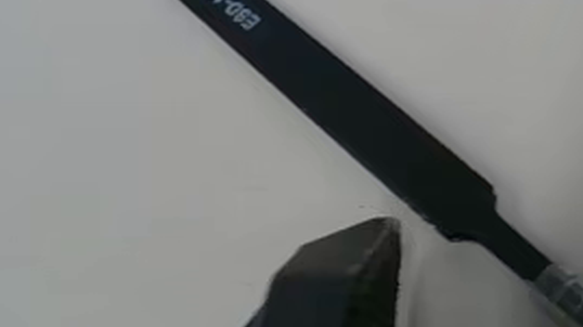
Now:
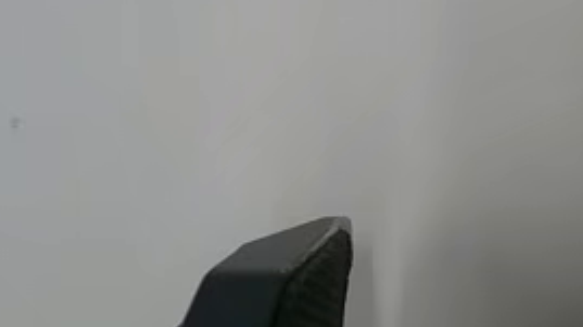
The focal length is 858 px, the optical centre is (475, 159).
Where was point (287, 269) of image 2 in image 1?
on the gripper
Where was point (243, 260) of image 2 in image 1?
on the gripper
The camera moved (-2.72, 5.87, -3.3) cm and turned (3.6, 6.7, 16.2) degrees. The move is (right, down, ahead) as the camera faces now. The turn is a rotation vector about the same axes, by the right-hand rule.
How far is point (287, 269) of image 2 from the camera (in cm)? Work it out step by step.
Match in image 1: it moves with the camera, so can't triangulate
Estimated depth ≈ 7.4 cm
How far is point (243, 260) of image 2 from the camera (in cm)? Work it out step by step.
Match in image 1: it moves with the camera, so can't triangulate
Estimated depth ≈ 7.7 cm
